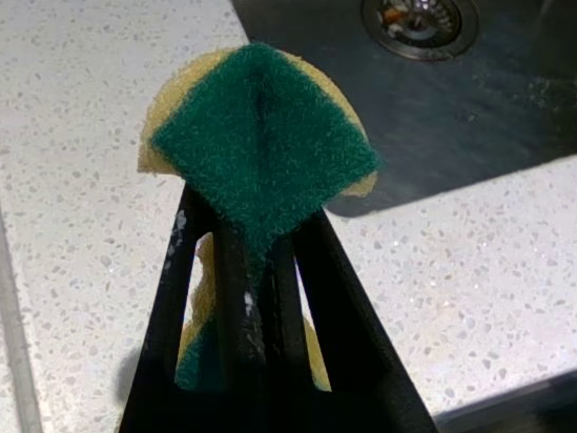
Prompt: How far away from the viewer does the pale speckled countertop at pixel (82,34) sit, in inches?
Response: 15.3 inches

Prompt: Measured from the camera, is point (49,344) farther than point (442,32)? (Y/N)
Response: N

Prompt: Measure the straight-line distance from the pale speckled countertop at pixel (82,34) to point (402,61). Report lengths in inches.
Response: 15.3 inches

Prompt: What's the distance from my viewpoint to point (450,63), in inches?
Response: 27.6 inches

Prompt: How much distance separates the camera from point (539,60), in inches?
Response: 28.1 inches

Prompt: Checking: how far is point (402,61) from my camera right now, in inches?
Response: 27.4 inches

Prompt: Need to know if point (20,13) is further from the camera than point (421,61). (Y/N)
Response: N

